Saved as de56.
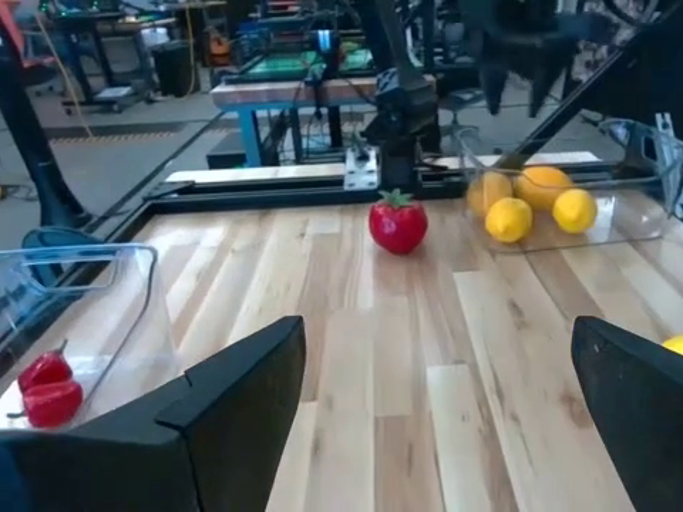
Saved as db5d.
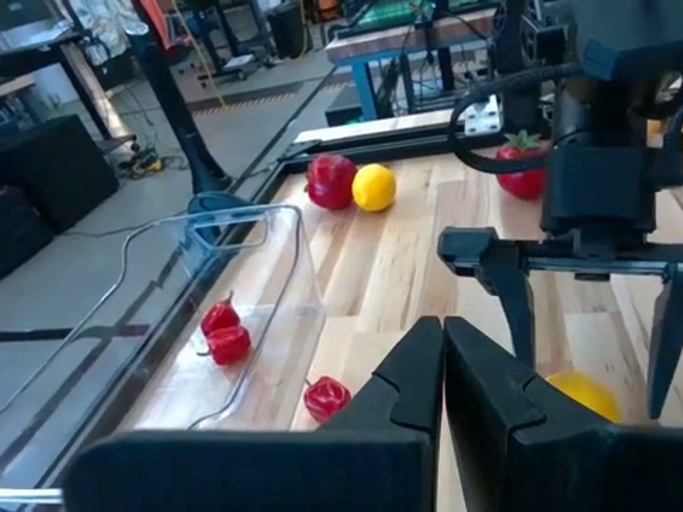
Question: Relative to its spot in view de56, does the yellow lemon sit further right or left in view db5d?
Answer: left

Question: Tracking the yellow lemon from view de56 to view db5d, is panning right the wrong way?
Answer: yes

